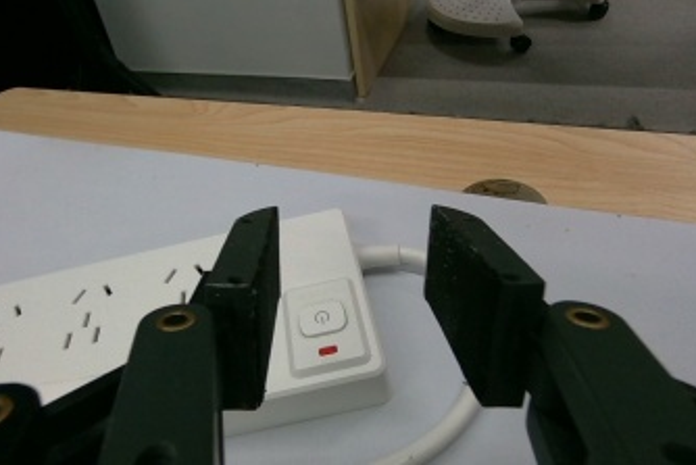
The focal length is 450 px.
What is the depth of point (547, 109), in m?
1.293
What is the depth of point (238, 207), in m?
0.270
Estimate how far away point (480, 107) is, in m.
1.356
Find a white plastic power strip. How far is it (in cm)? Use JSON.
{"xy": [38, 332], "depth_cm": 19.7}
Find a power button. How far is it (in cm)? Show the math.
Pixel: (321, 317)
Opposite edges: (299, 324), (345, 313)
Span in the image = sqrt((345 - 299)**2 + (324 - 313)**2) = 47 px
True span ~ 1.8 cm
Distance = focal length * true span / span in the image = 450 * 1.8 / 47 = 17.2 cm
